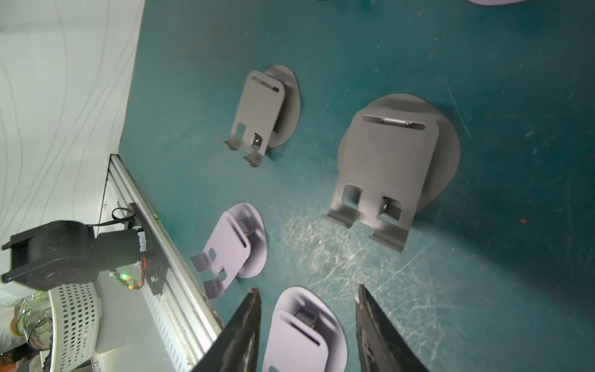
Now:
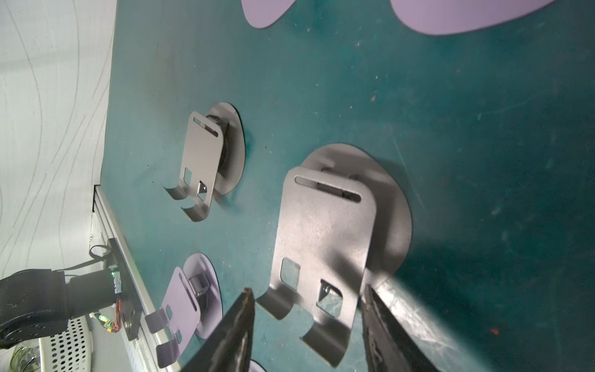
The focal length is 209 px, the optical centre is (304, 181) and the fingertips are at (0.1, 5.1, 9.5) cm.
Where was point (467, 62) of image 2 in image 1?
[513, 26]
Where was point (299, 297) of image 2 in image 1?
[360, 214]
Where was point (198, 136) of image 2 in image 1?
[257, 93]
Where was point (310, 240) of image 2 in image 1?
[373, 167]
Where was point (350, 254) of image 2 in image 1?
[411, 172]
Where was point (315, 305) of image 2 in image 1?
[376, 218]
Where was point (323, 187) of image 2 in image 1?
[389, 122]
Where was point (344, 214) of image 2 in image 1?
[408, 141]
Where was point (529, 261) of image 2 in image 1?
[552, 166]
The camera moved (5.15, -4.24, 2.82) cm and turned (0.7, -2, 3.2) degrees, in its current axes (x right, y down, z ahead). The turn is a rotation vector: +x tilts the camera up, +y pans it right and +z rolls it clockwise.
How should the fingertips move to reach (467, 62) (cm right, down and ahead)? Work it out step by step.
In image 1: (513, 26)
Lens distortion: small
Without the rotation = (513, 26) rotated by (-0.7, 2, -3.2) degrees = (517, 13)
Parallax in x = 517 − 467 = 50 px
Pixels from centre = 517 − 304 = 213 px
Depth = (focal length × move right − pixels from centre × move ahead) ÷ parallax = (209 × 5.15 − 213 × 2.82) ÷ 50 = (1076.35 − 600.66) ÷ 50 = 475.69 ÷ 50 = 9.5 cm
Right of the camera ≈ 7.4 cm
Down from the camera ≈ -5.1 cm
Offset = (right, down, depth) − fingertips = (7.4, -5.1, 9.5) − (0.1, 5.1, 9.5) = (7.3, -10.2, 0.0) cm
Between the fingers? no
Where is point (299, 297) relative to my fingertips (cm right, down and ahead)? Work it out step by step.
In image 1: (360, 214)
Lens distortion: small
Without the rotation = (360, 214) rotated by (-0.7, 2, -3.2) degrees = (370, 214)
Parallax in y = 214 − 297 = -83 px
Pixels from centre = 214 − 181 = 33 px
Depth = (focal length × move down − pixels from centre × move ahead) ÷ parallax = (209 × (-4.24) − 33 × 2.82) ÷ (-83) = (-886.16 − 93.06) ÷ (-83) = -979.22 ÷ (-83) = 11.8 cm
Right of the camera ≈ -0.3 cm
Down from the camera ≈ 6.1 cm
Offset = (right, down, depth) − fingertips = (-0.3, 6.1, 11.8) − (0.1, 5.1, 9.5) = (-0.4, 1.0, 2.3) cm
Between the fingers? no
